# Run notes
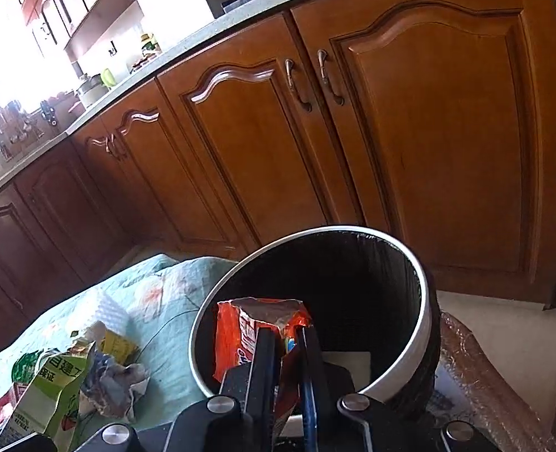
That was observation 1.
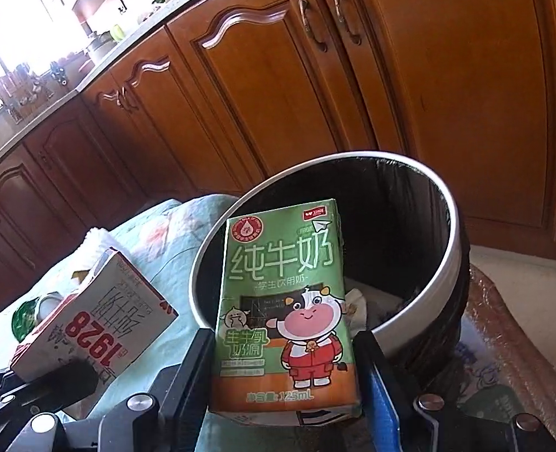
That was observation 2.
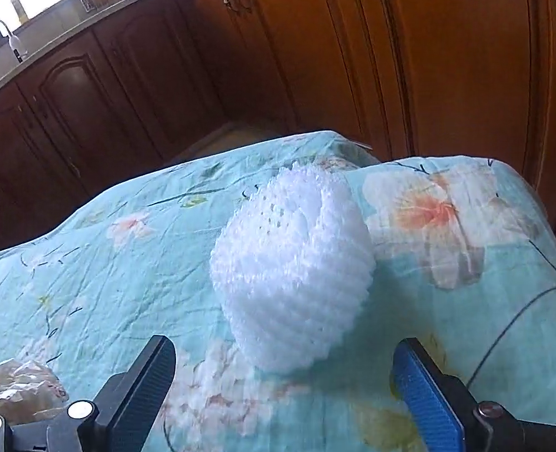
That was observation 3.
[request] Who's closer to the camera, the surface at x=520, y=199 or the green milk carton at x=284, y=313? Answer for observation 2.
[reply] The green milk carton at x=284, y=313.
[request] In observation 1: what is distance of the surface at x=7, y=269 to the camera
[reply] 50.2 inches.
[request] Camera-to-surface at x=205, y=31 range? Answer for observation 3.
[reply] 46.8 inches.
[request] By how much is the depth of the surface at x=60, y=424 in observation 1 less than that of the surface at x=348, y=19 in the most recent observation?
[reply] 17.7 inches.
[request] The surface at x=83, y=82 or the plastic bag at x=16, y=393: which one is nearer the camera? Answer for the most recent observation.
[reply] The plastic bag at x=16, y=393.
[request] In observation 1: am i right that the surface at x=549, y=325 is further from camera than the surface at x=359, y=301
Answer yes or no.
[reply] Yes.
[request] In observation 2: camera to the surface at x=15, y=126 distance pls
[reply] 59.8 inches.
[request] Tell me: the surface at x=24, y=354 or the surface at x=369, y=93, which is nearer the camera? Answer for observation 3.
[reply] The surface at x=24, y=354.
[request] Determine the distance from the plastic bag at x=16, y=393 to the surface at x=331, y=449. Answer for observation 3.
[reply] 5.8 inches.
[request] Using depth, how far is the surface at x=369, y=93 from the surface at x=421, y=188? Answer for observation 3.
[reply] 26.8 inches.
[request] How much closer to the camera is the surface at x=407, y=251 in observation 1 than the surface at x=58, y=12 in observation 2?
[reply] 47.7 inches.
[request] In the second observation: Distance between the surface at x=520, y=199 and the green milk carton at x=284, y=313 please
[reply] 26.8 inches.
